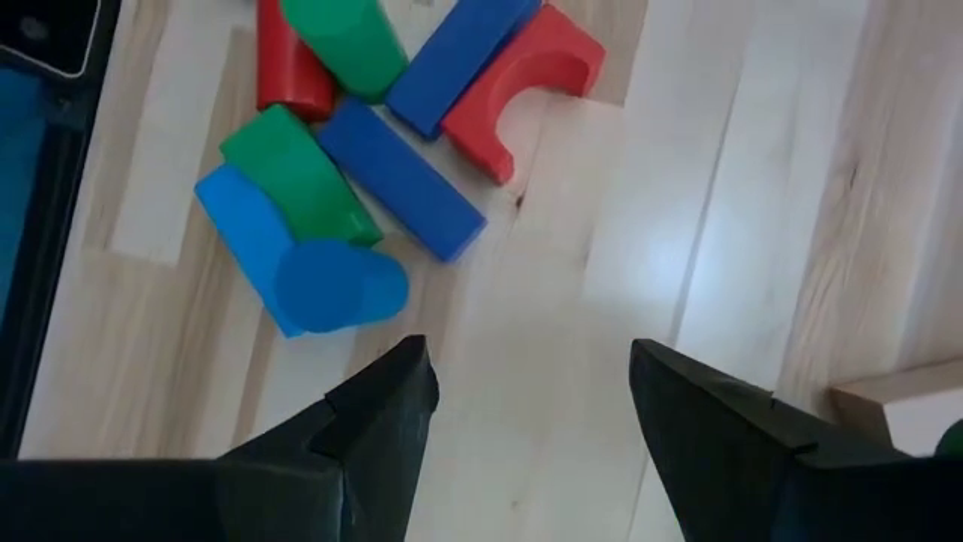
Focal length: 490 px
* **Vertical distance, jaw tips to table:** 10 cm
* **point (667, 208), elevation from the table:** 0 cm
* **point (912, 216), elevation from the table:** 0 cm
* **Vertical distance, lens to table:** 21 cm
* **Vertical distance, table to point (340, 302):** 6 cm
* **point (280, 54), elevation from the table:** 3 cm
